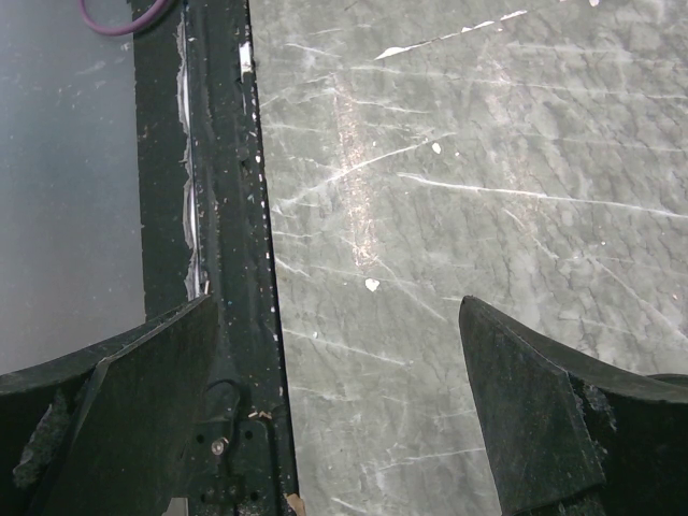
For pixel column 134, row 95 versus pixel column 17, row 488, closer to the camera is pixel column 17, row 488.
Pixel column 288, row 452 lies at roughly 0.293 meters from the camera.
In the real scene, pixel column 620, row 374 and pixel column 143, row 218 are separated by 0.364 meters, point to point.
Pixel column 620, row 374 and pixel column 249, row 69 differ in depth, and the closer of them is pixel column 620, row 374.
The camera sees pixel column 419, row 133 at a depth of 0.304 meters.
